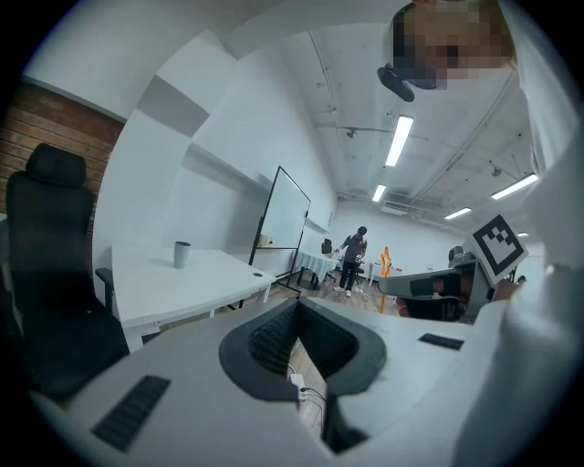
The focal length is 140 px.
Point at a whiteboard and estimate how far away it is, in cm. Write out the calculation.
Location: (285, 218)
Edge pixels: (276, 247), (294, 183)
Apparent size = sqrt((294 - 276)**2 + (247 - 183)**2) = 66 px
True size ~ 84.9 cm
Depth = focal length * true size / apparent size = 140 * 84.9 / 66 = 180.1 cm
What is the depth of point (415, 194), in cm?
331.9
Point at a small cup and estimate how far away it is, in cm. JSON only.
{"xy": [181, 247], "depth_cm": 52.4}
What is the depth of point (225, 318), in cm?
7.1
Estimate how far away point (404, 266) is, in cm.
403.2
